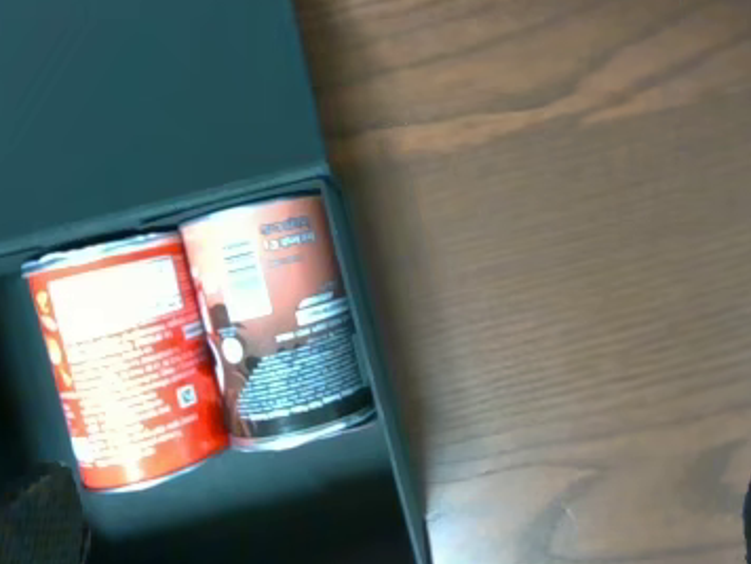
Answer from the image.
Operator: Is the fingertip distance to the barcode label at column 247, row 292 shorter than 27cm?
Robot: Yes.
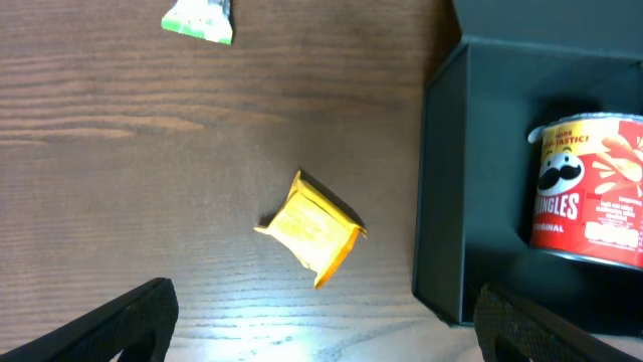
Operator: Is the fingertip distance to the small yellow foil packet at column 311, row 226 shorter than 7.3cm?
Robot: No.
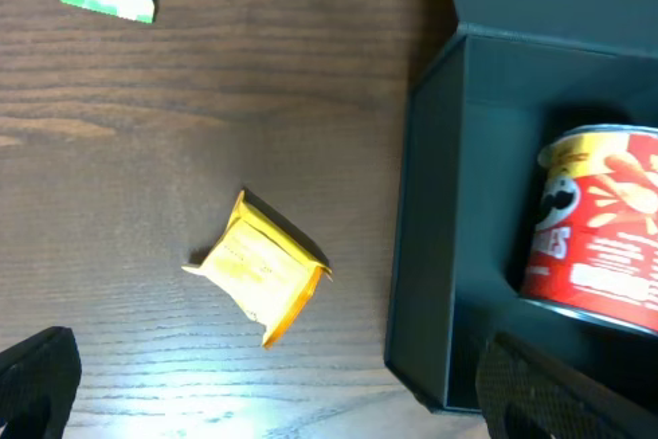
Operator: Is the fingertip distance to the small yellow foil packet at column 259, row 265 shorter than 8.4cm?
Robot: No.
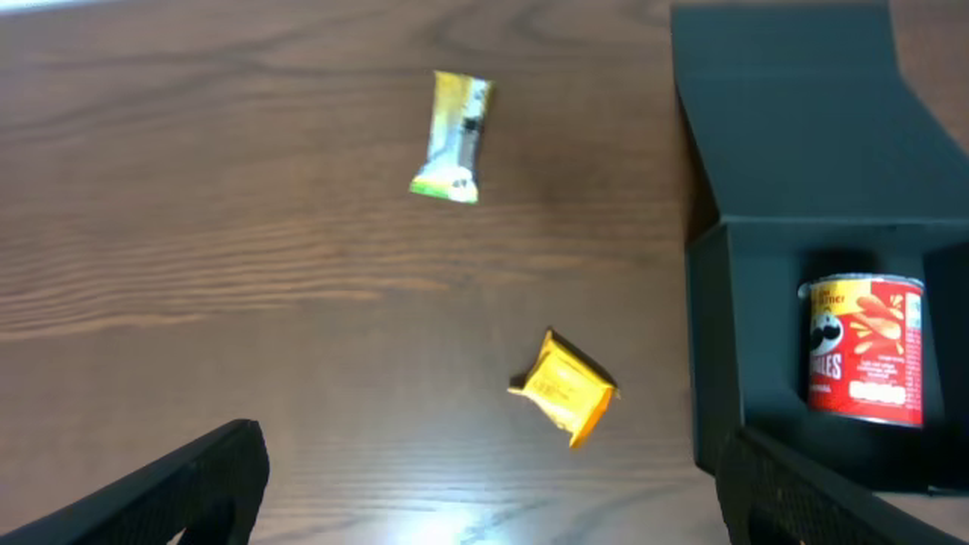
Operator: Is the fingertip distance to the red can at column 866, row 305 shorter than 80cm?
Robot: Yes.
